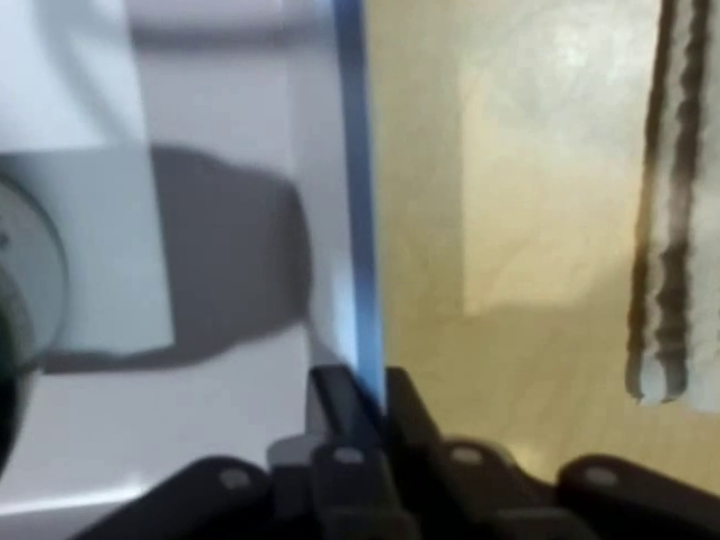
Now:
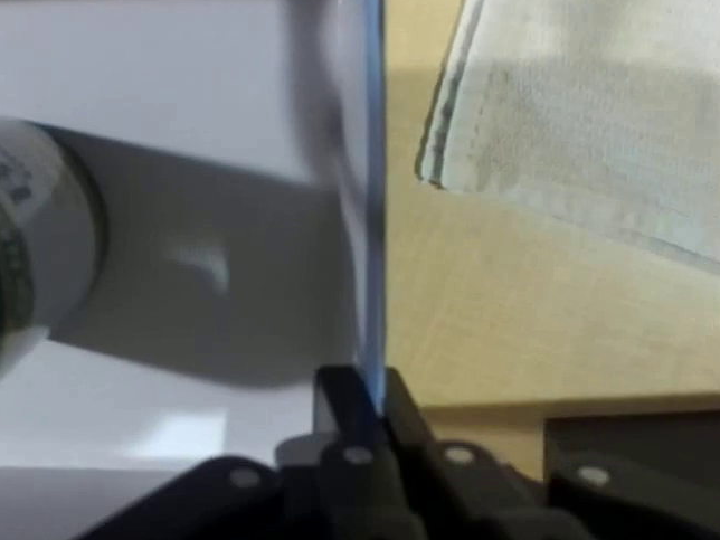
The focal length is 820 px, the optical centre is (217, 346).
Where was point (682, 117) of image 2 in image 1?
out of view
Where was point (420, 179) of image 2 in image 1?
[643, 399]
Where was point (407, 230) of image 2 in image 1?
hidden
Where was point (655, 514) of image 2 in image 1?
on the gripper
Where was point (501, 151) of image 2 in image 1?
out of view
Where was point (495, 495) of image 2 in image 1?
on the gripper
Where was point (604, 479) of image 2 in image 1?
on the gripper
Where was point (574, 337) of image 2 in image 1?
out of view
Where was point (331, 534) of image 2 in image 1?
on the gripper
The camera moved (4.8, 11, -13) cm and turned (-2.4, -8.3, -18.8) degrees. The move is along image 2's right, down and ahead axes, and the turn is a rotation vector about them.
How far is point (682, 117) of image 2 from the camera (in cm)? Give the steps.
In image 1: out of view, so can't triangulate
Depth by eye ≈ 29.8 cm
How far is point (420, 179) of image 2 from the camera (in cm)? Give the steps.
In image 1: (643, 399)
Lens distortion: small
Corrected for the turn = (643, 399) rotated by (2.4, 8.3, 18.8) degrees = (763, 534)
Disparity in y = 534 − 179 = 355 px
Pixels from centre = 534 − 346 = 188 px
Depth = (focal length × move down − pixels from centre × move ahead) / disparity = (820 × 11 − 188 × (-13)) / 355 = (9020 − (-2444)) / 355 = 11464 / 355 = 32.3 cm
